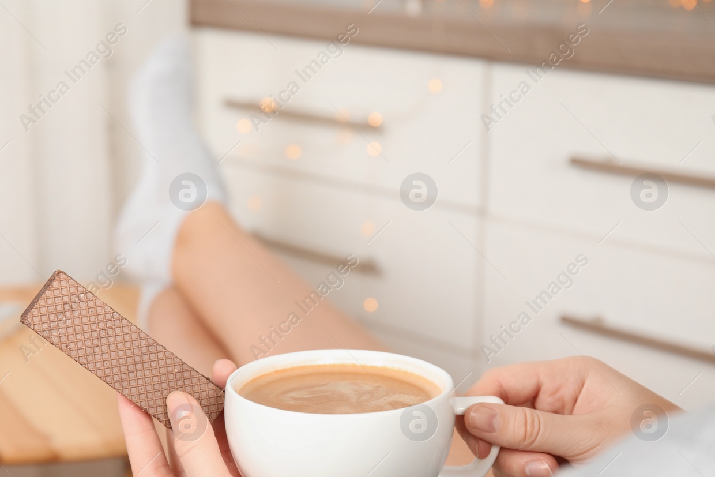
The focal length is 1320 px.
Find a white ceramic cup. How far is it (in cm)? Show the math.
Location: (349, 446)
Endpoints: (228, 438), (496, 454)
Size in pixels = sqrt((496 - 228)^2 + (454 - 438)^2) = 268 px
Real size ≈ 14.1 cm
Depth = focal length * real size / size in pixels = 1320 * 14.1 / 268 = 69.4 cm
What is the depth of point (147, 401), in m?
0.726
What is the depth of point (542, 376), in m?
0.815
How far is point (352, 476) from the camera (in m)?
0.683
